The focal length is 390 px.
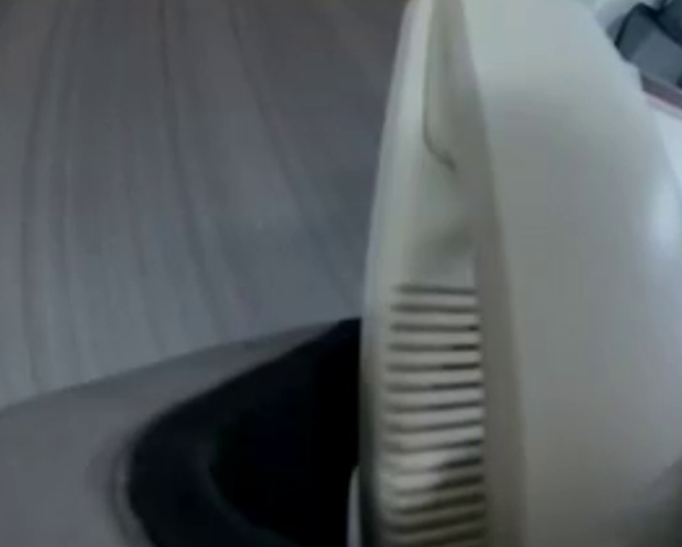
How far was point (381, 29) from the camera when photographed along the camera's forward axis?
20.70 inches

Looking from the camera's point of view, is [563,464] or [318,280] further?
[318,280]

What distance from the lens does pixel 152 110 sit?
325mm

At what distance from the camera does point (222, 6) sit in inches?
16.78

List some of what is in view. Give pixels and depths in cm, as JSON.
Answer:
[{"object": "handset", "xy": [532, 407], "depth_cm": 5.6}]

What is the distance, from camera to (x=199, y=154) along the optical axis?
0.32 meters

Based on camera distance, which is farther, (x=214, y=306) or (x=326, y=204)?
(x=326, y=204)

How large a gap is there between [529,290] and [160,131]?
0.33m

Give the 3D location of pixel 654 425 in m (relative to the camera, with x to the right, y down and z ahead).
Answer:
(0.044, 0.028, 0.050)

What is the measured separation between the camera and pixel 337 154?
36.7 centimetres

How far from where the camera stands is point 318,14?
0.49 m

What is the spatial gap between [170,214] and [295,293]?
0.10m

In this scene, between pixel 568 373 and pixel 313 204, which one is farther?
pixel 313 204

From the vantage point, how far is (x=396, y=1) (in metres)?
0.61

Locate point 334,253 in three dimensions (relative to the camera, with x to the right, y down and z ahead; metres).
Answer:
(-0.005, -0.014, 0.316)

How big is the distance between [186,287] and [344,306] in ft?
0.34

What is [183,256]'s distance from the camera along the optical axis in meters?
0.28

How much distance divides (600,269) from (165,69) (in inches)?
15.92
